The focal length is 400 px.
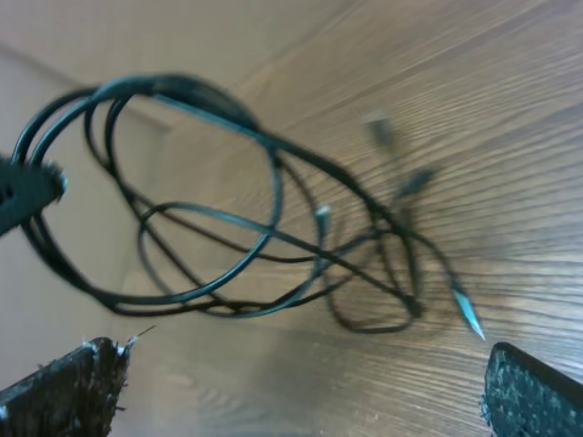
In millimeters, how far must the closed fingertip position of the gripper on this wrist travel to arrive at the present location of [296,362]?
348

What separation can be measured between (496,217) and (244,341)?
0.340 meters

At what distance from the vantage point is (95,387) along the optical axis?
3.22 inches

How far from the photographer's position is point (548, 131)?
0.933ft

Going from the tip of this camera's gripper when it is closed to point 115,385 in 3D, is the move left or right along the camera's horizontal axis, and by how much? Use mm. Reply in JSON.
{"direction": "left", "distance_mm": 44}

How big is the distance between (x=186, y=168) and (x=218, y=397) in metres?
0.502

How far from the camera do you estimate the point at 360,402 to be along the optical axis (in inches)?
13.58

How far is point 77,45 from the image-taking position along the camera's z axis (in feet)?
2.557

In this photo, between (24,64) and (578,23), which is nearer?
(578,23)

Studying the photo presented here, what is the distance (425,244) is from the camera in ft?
1.113

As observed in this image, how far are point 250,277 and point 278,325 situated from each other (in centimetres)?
9.5

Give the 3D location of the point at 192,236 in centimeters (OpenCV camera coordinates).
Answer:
(-17.9, 3.2, 72.9)

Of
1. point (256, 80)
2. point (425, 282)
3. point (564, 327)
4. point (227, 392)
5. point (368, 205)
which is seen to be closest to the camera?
point (564, 327)

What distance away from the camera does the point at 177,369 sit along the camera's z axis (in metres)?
0.622

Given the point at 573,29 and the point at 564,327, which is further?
the point at 573,29

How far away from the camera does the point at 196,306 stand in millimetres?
596

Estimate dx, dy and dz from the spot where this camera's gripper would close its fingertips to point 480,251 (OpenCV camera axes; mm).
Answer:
(143, -8, 204)

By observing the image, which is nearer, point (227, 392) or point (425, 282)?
point (425, 282)

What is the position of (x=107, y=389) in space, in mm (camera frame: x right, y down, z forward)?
(-40, 37, 87)

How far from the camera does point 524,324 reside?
0.855 feet

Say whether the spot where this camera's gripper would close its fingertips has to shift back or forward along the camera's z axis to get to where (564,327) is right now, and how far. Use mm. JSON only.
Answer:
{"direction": "forward", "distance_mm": 147}

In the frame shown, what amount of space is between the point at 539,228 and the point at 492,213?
3.8 centimetres

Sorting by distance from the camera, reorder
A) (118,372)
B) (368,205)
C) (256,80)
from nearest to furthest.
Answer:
(118,372)
(368,205)
(256,80)

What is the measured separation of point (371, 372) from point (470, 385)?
92mm

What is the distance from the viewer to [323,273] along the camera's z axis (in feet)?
1.406

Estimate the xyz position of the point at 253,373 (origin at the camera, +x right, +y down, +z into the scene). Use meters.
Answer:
(-0.045, 0.185, 0.474)

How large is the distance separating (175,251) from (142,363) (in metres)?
0.211
